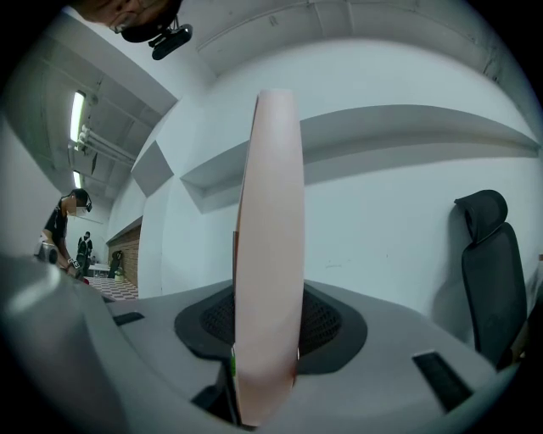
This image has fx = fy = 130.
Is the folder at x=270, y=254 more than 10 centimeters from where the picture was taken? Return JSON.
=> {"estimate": false}
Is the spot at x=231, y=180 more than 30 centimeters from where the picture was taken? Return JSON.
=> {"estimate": true}
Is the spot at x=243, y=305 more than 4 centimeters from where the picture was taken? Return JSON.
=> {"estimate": true}
